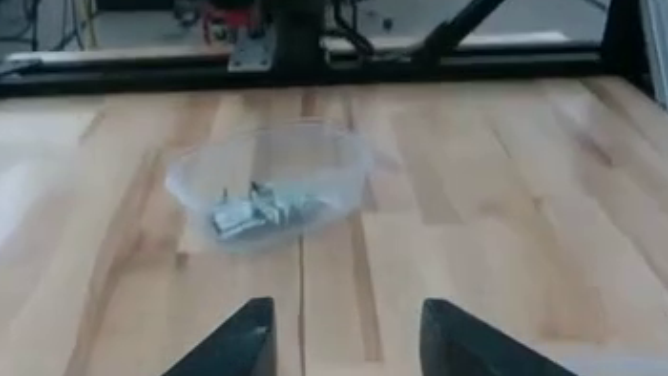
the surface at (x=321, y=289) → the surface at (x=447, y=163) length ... 8.2 in
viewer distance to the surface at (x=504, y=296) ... 15.9 in
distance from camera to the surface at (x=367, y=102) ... 27.4 in
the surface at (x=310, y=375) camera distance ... 13.5 in
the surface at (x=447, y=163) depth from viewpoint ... 22.3 in
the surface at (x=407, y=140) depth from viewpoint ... 23.9 in
